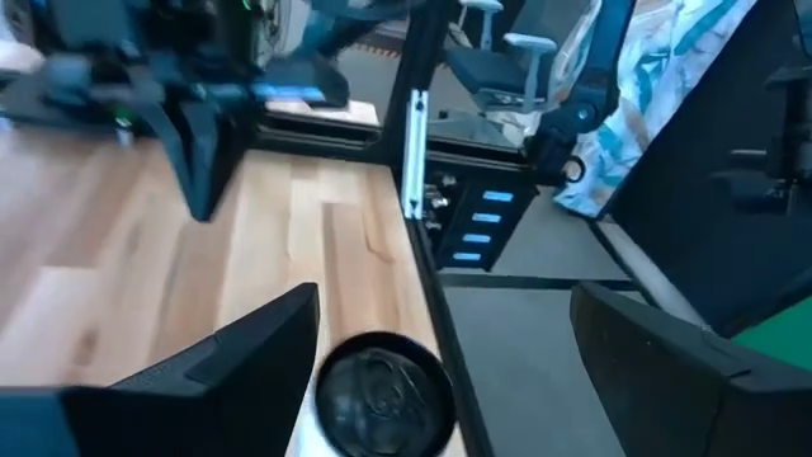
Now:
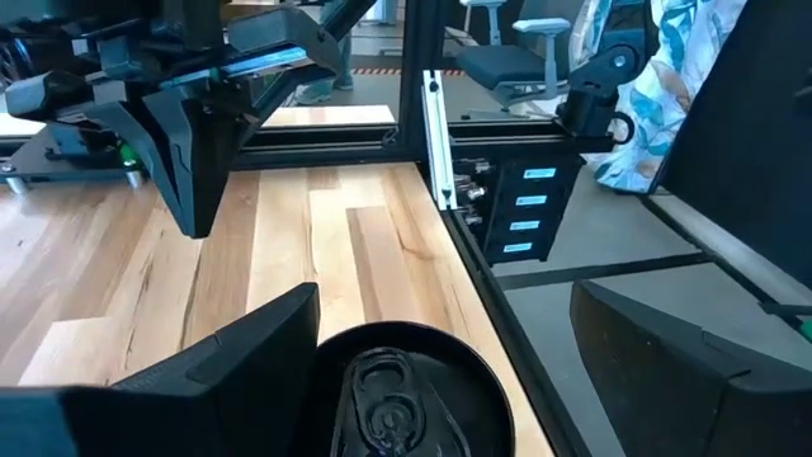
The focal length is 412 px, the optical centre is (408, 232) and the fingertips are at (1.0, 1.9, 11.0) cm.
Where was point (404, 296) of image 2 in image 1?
[363, 292]
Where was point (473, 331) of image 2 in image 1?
[416, 331]
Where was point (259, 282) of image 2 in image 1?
[238, 259]
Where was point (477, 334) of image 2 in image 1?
[419, 334]
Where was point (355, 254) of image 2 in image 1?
[325, 246]
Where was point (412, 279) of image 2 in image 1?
[372, 278]
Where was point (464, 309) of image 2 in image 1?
[412, 311]
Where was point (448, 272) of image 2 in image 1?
[404, 276]
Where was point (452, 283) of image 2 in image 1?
[405, 287]
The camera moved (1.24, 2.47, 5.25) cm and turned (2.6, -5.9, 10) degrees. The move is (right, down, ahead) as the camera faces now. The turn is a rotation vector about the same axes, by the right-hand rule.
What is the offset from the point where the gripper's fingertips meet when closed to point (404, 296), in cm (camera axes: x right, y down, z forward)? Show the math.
In image 1: (363, 292)
Lens distortion: small
Without the rotation = (363, 292) rotated by (-2.6, 5.9, -10) degrees = (418, 314)
Shift in y = 314 - 296 = 18 px
Pixels from centre = 314 - 232 = 82 px
Depth = (focal length * move down - pixels from centre * move ahead) / shift = (412 * 2.47 - 82 * 5.25) / 18 = (1017.64 - 430.5) / 18 = 587.14 / 18 = 32.6 cm
Right of the camera = (x - centre x) * depth / focal length = (404 - 408) * 32.6 / 412 = -0.3 cm
Down from the camera = (y - centre y) * depth / focal length = (296 - 232) * 32.6 / 412 = 5.1 cm
Offset = (right, down, depth) - fingertips = (-0.3, 5.1, 32.6) - (1.0, 1.9, 11.0) = (-1.3, 3.2, 21.6) cm
Between the fingers? no
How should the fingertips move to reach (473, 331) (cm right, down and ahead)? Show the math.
In image 1: (416, 331)
Lens distortion: small
Without the rotation = (416, 331) rotated by (-2.6, 5.9, -10) degrees = (478, 345)
Shift in y = 345 - 331 = 14 px
Pixels from centre = 345 - 232 = 113 px
Depth = (focal length * move down - pixels from centre * move ahead) / shift = (412 * 2.47 - 113 * 5.25) / 14 = (1017.64 - 593.25) / 14 = 424.39 / 14 = 30.3 cm
Right of the camera = (x - centre x) * depth / focal length = (473 - 408) * 30.3 / 412 = 4.8 cm
Down from the camera = (y - centre y) * depth / focal length = (331 - 232) * 30.3 / 412 = 7.3 cm
Offset = (right, down, depth) - fingertips = (4.8, 7.3, 30.3) - (1.0, 1.9, 11.0) = (3.8, 5.4, 19.3) cm
Between the fingers? no
